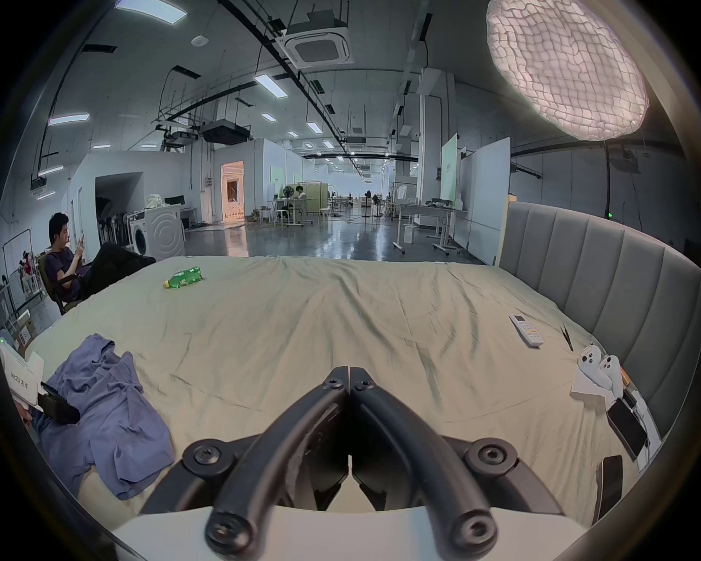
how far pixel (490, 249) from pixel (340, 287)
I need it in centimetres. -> 265.8 cm.
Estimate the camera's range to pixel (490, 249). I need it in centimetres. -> 240.8 cm.
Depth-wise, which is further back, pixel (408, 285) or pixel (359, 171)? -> Pixel (359, 171).
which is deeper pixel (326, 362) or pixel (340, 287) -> Pixel (340, 287).
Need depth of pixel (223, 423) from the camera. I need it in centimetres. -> 21.2 cm.
